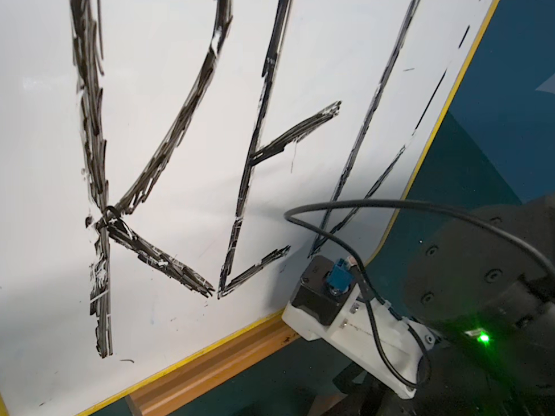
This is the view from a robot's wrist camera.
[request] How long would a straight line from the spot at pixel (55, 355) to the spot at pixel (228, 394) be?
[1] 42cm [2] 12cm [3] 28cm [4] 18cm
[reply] [4]
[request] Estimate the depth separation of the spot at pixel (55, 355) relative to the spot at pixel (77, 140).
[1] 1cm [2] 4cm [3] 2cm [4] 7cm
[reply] [2]
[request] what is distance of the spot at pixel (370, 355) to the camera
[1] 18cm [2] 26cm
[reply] [2]
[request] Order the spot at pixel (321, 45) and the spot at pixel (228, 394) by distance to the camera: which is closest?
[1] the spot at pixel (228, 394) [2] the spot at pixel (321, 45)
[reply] [2]
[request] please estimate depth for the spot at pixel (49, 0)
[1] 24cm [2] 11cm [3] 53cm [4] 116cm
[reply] [2]
